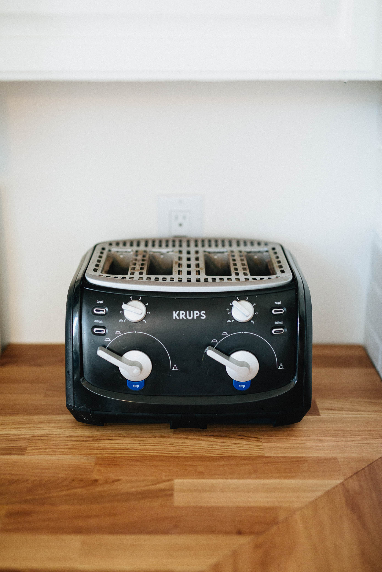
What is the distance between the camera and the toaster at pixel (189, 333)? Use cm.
88.4cm
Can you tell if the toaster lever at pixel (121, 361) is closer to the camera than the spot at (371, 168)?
yes
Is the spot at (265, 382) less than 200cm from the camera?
yes
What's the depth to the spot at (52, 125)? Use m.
1.048m
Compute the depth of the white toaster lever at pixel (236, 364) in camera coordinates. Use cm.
87.9cm
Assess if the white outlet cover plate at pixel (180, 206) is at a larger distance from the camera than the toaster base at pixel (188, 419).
yes
